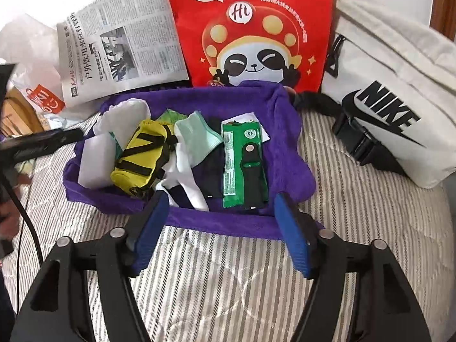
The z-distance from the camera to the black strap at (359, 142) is 0.224 m.
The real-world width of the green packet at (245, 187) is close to 0.048 m.
